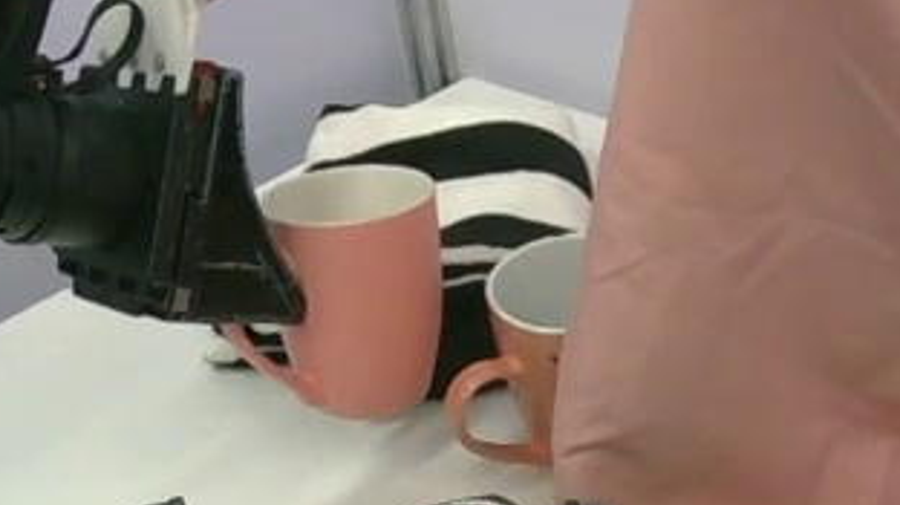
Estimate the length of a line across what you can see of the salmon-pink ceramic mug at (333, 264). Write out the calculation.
True span ≈ 11.8 cm
Edges: (333, 165), (333, 414)
Span in pixels = 414 − 165 = 249 px
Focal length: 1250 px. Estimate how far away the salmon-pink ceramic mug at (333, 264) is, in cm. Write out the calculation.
Depth = focal length × true span / span in pixels = 1250 × 11.8 / 249 = 59.2 cm
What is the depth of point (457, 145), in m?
0.782
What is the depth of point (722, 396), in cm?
46.5
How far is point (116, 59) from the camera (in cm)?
46.1
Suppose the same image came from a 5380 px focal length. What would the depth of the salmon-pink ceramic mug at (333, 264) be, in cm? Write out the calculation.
Depth = focal length × true span / span in pixels = 5380 × 11.8 / 249 = 255.0 cm
